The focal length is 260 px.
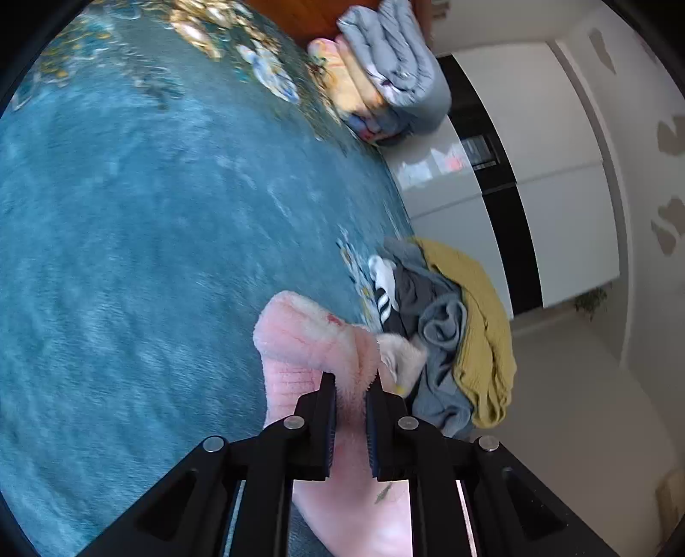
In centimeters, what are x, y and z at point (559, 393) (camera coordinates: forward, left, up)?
(190.6, -219.5, -96.4)

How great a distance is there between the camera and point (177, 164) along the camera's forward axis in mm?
128

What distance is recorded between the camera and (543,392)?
6.791ft

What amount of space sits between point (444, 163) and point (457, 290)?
4.816 ft

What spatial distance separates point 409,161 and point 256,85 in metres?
1.506

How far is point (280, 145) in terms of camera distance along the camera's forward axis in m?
0.281

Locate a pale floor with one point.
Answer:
(578, 407)

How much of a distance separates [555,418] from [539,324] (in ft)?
5.502

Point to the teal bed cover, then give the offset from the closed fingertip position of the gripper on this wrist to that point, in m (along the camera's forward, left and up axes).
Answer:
(150, 236), offset (-0.027, 0.100, 0.067)

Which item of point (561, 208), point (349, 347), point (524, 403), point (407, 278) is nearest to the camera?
point (349, 347)

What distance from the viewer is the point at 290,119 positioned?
34.2 centimetres

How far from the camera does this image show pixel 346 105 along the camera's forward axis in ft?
2.270

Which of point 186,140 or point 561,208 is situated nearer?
point 186,140

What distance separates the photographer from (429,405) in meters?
0.344

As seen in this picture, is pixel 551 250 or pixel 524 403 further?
pixel 524 403

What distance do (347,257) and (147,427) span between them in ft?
1.091

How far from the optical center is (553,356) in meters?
2.372

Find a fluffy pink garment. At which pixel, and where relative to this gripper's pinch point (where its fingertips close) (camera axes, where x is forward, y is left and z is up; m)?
(308, 351), offset (-0.017, 0.016, 0.012)

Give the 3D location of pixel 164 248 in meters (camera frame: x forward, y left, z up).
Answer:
(0.112, 0.096, 0.027)

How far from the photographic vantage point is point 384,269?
42.2cm
